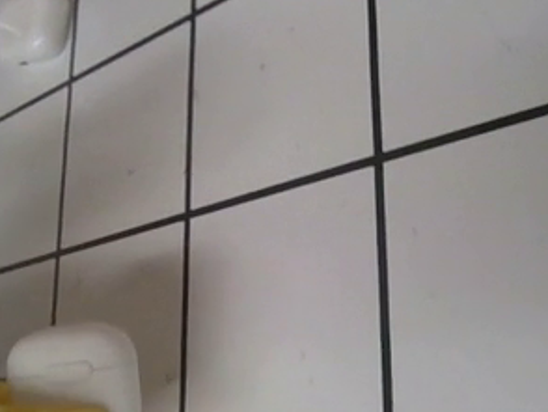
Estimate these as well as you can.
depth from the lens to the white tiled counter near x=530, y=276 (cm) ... 22
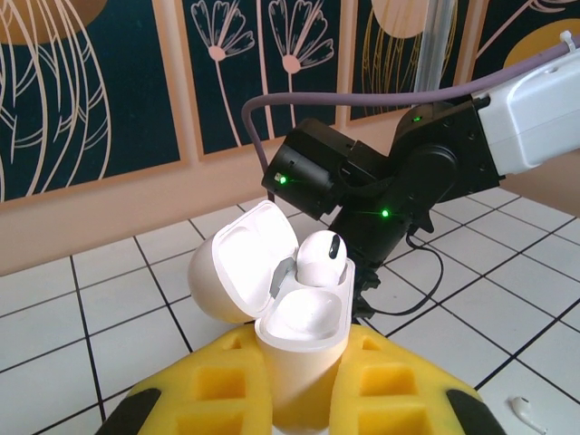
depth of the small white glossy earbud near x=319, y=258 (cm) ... 10
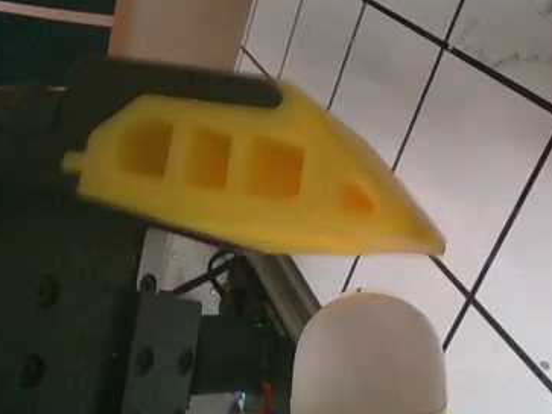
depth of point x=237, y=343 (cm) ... 46
